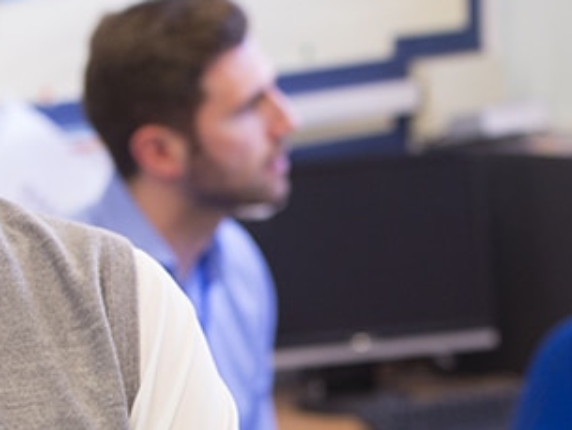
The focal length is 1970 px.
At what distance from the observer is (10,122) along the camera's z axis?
340 cm

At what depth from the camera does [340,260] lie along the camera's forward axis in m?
3.68

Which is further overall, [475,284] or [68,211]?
[475,284]

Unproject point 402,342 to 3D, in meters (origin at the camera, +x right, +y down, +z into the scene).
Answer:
(0.22, 0.24, 3.71)

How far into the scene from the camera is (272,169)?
8.96 feet

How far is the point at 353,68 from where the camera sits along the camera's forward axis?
13.0 feet

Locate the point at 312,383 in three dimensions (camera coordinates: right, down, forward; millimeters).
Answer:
(50, 321, 3746)

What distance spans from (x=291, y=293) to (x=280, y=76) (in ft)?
1.51

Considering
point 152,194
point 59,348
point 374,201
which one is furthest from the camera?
point 374,201

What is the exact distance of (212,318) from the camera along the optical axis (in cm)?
260

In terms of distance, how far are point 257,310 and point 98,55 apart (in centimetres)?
41

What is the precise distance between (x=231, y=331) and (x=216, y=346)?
0.17 ft

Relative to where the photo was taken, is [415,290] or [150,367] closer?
[150,367]

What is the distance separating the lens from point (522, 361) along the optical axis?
12.5ft

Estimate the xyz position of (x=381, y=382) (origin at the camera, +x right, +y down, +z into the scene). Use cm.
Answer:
(18, 32, 380)

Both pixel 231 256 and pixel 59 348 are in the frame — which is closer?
pixel 59 348

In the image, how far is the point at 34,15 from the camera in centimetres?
351

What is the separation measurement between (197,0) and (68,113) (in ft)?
2.94

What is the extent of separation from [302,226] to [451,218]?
30 centimetres

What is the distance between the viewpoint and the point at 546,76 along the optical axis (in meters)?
4.27

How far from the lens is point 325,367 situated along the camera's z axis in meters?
3.73

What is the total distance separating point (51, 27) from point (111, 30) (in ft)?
2.83

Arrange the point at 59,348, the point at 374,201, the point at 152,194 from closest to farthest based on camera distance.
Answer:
the point at 59,348, the point at 152,194, the point at 374,201
